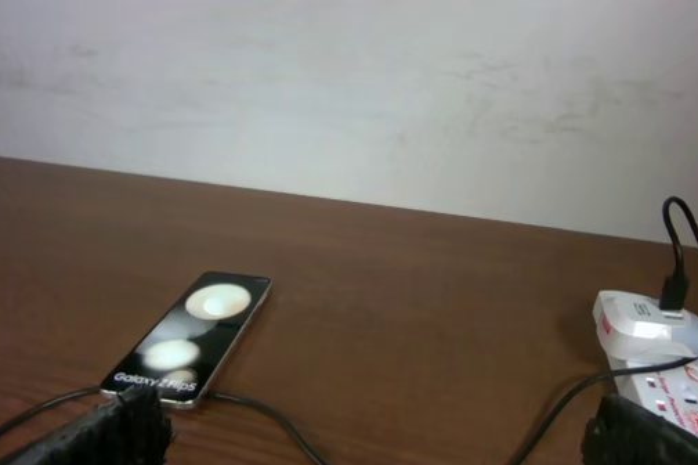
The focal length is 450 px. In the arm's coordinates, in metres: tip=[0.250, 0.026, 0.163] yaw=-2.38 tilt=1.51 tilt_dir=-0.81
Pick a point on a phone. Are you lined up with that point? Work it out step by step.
Phone: pixel (172, 361)
Going straight down, the gripper lands: below the picture
Offset right in the picture ≈ -0.147 m
Offset up in the picture ≈ 0.183 m
Picture right, in the arm's axes = (cos(yaw), sin(yaw)) = (cos(-2.38), sin(-2.38)) = (-0.724, -0.690)
Picture up, in the arm's axes = (-sin(yaw), cos(yaw)) = (0.690, -0.724)
Move = offset right · picture right + offset up · picture up = -0.147 · (-0.724, -0.690) + 0.183 · (0.690, -0.724) = (0.233, -0.031) m
Goal = tip + move = (0.250, 0.026) + (0.233, -0.031) = (0.483, -0.005) m
Length of the move = √(0.233² + (-0.031)²) = 0.235 m
Lined up (within 0.02 m)? 0.235 ≥ 0.02, so no
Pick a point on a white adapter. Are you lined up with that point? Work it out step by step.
White adapter: pixel (648, 336)
Going straight down, the gripper lands: below the picture
Offset right in the picture ≈ 0.201 m
Offset up in the picture ≈ 0.192 m
Picture right, in the arm's axes = (cos(yaw), sin(yaw)) = (cos(-2.38), sin(-2.38)) = (-0.724, -0.690)
Picture up, in the arm's axes = (-sin(yaw), cos(yaw)) = (0.690, -0.724)
Move = offset right · picture right + offset up · picture up = 0.201 · (-0.724, -0.690) + 0.192 · (0.690, -0.724) = (-0.013, -0.278) m
Goal = tip + move = (0.250, 0.026) + (-0.013, -0.278) = (0.237, -0.252) m
Length of the move = √((-0.013)² + (-0.278)²) = 0.278 m
Lined up (within 0.02 m)? 0.278 ≥ 0.02, so no
